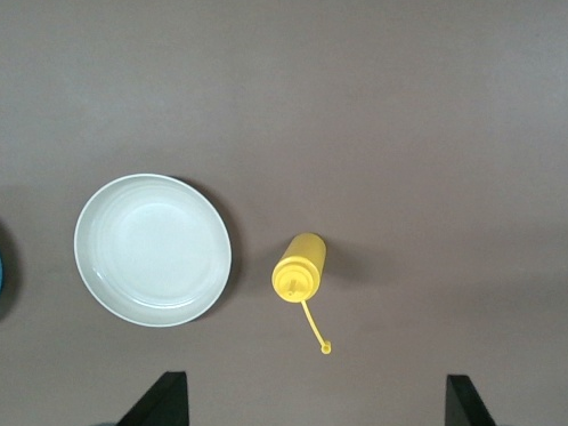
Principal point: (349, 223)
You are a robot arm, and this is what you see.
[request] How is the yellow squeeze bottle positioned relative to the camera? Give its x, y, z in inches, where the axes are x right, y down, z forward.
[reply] (-2.0, 1.9, 16.9)
